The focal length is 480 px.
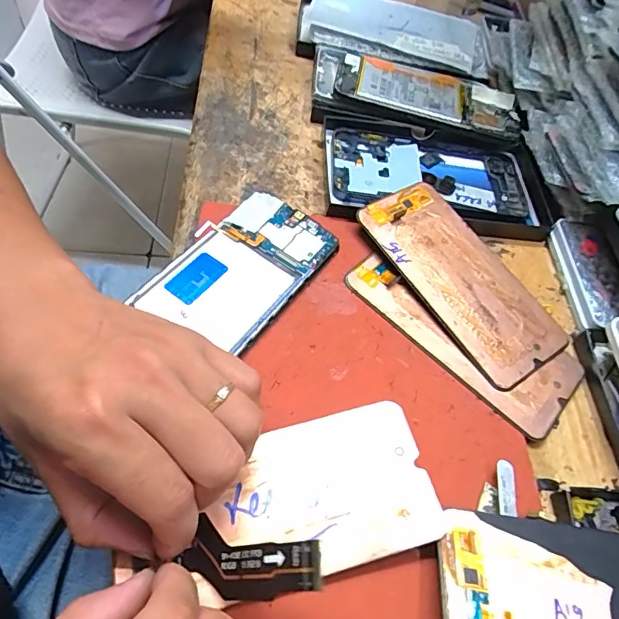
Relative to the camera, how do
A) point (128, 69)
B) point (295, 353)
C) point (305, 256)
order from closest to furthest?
point (295, 353) → point (305, 256) → point (128, 69)

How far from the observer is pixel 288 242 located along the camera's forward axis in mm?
322

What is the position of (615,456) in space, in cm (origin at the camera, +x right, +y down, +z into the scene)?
(17.8, 8.6, 28.4)

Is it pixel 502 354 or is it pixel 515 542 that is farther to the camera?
pixel 502 354

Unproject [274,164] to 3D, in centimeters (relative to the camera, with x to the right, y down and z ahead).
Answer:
(-2.8, -11.4, 37.5)

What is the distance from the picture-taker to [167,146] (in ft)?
4.320

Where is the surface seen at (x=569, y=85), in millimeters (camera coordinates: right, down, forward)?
(198, -171, 368)

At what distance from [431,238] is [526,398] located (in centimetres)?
12.2

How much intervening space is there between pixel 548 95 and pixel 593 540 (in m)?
0.333

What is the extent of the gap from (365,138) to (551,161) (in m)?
0.144

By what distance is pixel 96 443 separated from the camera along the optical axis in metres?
0.170

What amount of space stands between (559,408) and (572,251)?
0.404ft

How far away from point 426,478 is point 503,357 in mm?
101

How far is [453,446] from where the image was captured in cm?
26.9

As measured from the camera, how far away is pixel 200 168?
14.05 inches

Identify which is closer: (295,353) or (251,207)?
(295,353)

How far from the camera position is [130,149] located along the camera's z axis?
51.75 inches

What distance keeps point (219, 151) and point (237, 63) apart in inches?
4.61

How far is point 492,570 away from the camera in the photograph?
220 mm

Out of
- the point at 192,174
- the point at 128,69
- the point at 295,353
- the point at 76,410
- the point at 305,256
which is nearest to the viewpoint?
the point at 76,410

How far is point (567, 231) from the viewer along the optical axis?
1.186ft

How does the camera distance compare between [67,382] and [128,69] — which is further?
[128,69]

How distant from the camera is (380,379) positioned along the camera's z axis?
28.6 centimetres
